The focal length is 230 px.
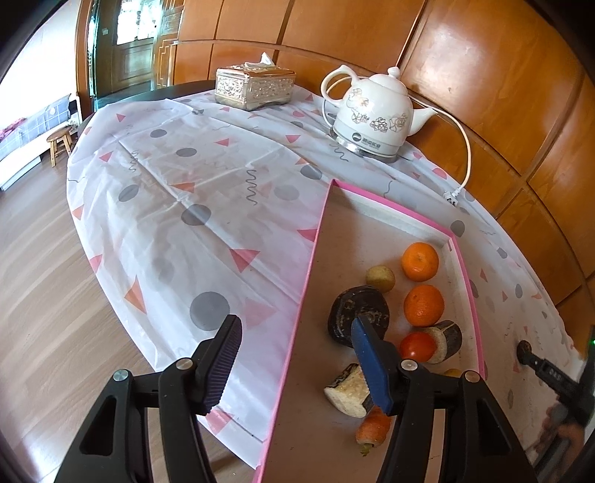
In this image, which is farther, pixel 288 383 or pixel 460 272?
pixel 460 272

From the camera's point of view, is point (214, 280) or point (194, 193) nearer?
point (214, 280)

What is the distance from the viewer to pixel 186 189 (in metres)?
0.225

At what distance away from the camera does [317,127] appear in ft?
1.384

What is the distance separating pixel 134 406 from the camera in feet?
0.160

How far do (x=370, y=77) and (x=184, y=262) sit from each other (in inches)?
17.25

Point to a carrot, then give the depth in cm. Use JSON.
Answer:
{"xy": [374, 427], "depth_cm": 11.2}

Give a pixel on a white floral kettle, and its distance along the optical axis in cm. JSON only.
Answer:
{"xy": [374, 114], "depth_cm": 32.7}

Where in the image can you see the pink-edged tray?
(315, 261)

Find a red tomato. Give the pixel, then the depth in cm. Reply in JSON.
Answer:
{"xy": [418, 346], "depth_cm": 15.0}

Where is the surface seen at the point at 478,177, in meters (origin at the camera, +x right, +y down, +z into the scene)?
(0.422, -0.188, 0.376)

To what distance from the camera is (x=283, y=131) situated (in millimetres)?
368

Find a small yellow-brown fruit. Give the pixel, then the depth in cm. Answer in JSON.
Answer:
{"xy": [380, 279], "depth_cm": 18.8}

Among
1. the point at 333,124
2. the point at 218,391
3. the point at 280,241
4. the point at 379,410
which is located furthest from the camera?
the point at 333,124

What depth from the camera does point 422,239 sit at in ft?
0.890

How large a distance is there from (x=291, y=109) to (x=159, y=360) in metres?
0.551

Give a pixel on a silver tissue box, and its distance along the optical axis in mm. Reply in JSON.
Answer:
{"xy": [255, 87], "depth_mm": 381}

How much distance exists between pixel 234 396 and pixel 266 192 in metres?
0.210

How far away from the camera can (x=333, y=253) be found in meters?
0.216

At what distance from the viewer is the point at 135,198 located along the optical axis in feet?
0.657

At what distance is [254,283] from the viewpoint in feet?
0.589

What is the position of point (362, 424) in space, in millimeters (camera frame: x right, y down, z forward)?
(44, 111, 120)

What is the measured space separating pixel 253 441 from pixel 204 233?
178mm
